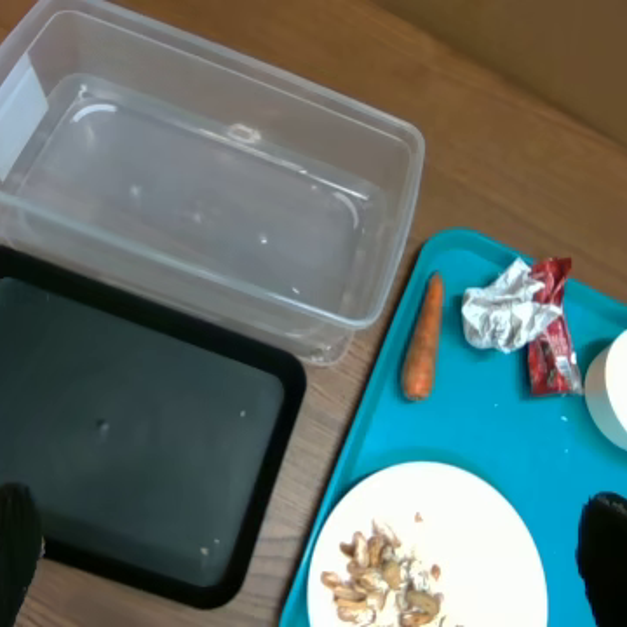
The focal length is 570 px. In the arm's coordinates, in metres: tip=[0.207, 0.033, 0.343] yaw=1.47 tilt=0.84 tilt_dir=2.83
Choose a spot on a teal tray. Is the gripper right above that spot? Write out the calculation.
Teal tray: pixel (525, 441)
Going straight down, the gripper lands at: (198, 523)
Offset right in the image ≈ 0.277 m
Offset up in the image ≈ 0.070 m
Image right, in the arm's axes = (cos(yaw), sin(yaw)) = (cos(1.47), sin(1.47)) = (0.101, 0.995)
Image up, in the arm's axes = (-sin(yaw), cos(yaw)) = (-0.995, 0.101)
Move = offset right * image right + offset up * image up = 0.277 * (0.101, 0.995) + 0.070 * (-0.995, 0.101) = (-0.042, 0.283) m
New position = tip + move = (0.207, 0.033) + (-0.042, 0.283) = (0.165, 0.316) m
Distance to move = sqrt((-0.042)^2 + 0.283^2) = 0.286 m
Lined up (within 0.02 m)? 0.286 >= 0.02, so no
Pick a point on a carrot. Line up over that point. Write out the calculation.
Carrot: pixel (420, 363)
Going straight down, the gripper lands at: (198, 523)
Offset right in the image ≈ 0.172 m
Offset up in the image ≈ 0.128 m
Image right, in the arm's axes = (cos(yaw), sin(yaw)) = (cos(1.47), sin(1.47)) = (0.101, 0.995)
Image up, in the arm's axes = (-sin(yaw), cos(yaw)) = (-0.995, 0.101)
Move = offset right * image right + offset up * image up = 0.172 * (0.101, 0.995) + 0.128 * (-0.995, 0.101) = (-0.110, 0.184) m
New position = tip + move = (0.207, 0.033) + (-0.110, 0.184) = (0.097, 0.217) m
Distance to move = sqrt((-0.110)^2 + 0.184^2) = 0.214 m
Lined up before the move (within 0.02 m)? 0.214 >= 0.02, so no
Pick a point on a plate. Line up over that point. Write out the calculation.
Plate: pixel (467, 532)
Going straight down, the gripper lands at: (198, 523)
Offset right in the image ≈ 0.213 m
Offset up in the image ≈ -0.005 m
Image right, in the arm's axes = (cos(yaw), sin(yaw)) = (cos(1.47), sin(1.47)) = (0.101, 0.995)
Image up, in the arm's axes = (-sin(yaw), cos(yaw)) = (-0.995, 0.101)
Move = offset right * image right + offset up * image up = 0.213 * (0.101, 0.995) + (-0.005) * (-0.995, 0.101) = (0.026, 0.211) m
New position = tip + move = (0.207, 0.033) + (0.026, 0.211) = (0.233, 0.244) m
Distance to move = sqrt(0.026^2 + 0.211^2) = 0.213 m
Lined up before the move (within 0.02 m)? 0.213 >= 0.02, so no
